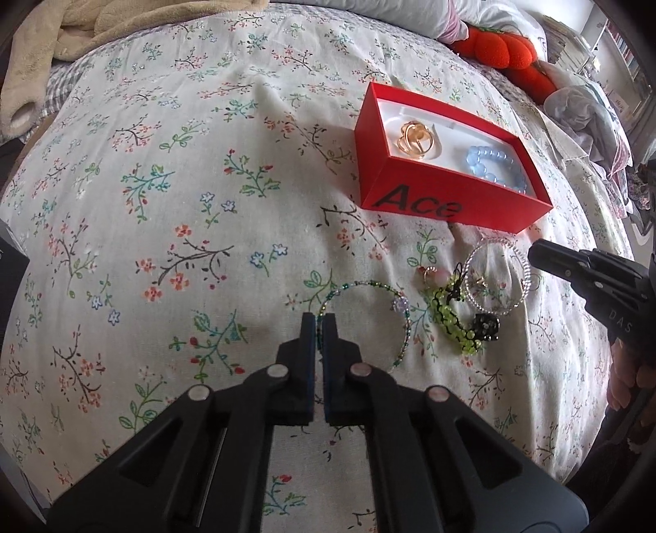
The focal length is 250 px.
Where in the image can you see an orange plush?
(504, 49)

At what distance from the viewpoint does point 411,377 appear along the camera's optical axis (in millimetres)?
133

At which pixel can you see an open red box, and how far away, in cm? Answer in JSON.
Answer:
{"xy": [434, 197], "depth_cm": 16.2}

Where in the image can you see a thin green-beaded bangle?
[404,328]

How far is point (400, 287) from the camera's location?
157 millimetres

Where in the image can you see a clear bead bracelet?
(497,279)

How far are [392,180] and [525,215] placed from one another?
0.459ft

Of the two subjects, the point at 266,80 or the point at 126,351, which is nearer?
the point at 126,351

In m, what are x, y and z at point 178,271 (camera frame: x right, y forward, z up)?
(-0.080, 0.131, -0.008)

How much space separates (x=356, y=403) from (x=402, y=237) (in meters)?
0.131

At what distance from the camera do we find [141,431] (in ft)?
0.142

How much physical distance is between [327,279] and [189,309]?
82 mm

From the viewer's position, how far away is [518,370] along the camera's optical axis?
131mm

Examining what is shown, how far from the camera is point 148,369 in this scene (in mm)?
105

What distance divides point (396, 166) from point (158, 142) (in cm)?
18.8

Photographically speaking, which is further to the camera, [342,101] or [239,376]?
[342,101]

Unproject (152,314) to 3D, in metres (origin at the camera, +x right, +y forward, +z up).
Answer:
(-0.093, 0.118, -0.032)

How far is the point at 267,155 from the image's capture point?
17.8 cm

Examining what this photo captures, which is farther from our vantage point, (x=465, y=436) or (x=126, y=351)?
(x=126, y=351)

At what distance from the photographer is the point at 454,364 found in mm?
141

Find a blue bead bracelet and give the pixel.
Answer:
(497,165)

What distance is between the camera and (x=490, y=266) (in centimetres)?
17.4
